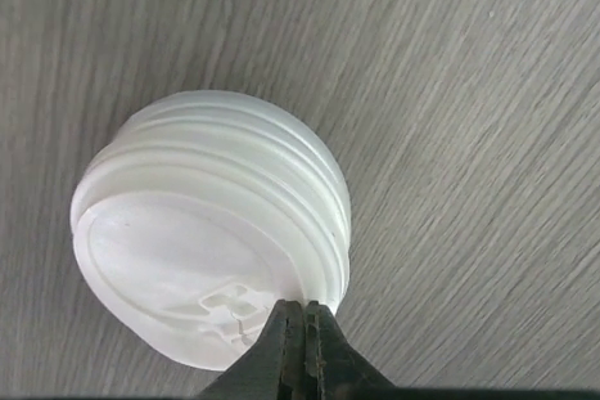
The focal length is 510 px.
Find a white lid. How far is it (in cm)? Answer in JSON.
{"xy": [198, 230], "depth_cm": 13.8}
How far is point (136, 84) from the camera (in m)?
0.160
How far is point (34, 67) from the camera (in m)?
0.160
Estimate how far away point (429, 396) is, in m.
0.034
